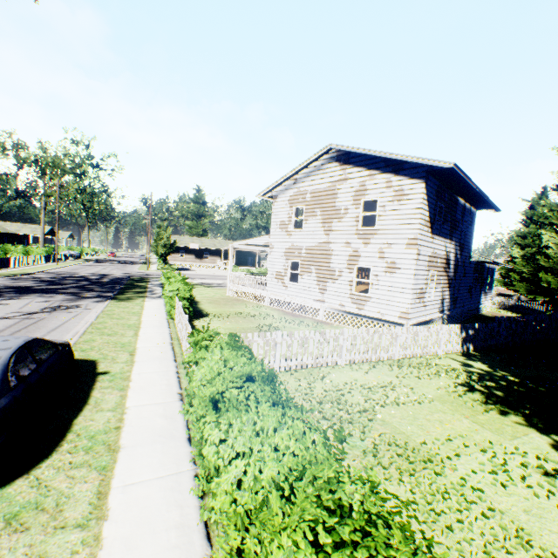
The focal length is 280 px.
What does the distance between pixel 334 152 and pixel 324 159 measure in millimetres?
708

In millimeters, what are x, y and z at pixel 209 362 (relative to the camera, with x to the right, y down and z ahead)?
(-1127, 1353, 4535)

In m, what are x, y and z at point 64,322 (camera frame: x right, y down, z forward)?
(-9.47, 1.91, 12.34)

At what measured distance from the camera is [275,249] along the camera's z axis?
1978cm

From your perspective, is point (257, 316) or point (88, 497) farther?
point (257, 316)

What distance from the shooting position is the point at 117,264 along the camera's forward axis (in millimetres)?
52000

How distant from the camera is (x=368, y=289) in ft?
50.2

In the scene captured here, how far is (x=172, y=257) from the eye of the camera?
58125 mm

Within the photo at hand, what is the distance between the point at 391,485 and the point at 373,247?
1150cm

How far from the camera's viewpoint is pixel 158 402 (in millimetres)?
6285

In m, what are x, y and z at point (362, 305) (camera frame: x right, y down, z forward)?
(4.44, 1.42, 14.88)

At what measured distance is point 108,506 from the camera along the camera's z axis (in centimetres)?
369

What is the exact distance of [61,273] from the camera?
102 feet

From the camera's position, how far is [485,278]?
24.3 m

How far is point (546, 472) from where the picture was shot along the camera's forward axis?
198 inches

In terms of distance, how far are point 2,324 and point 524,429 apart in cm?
1763

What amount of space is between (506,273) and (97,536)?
53.3 meters

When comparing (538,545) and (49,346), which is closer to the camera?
(538,545)

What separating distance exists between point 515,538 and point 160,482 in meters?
4.94

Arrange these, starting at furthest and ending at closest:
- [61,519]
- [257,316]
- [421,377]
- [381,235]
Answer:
1. [257,316]
2. [381,235]
3. [421,377]
4. [61,519]

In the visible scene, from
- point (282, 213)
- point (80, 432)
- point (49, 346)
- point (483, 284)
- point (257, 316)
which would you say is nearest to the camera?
point (80, 432)

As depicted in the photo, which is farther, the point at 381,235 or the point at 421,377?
the point at 381,235

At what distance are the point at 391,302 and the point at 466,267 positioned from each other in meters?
9.56
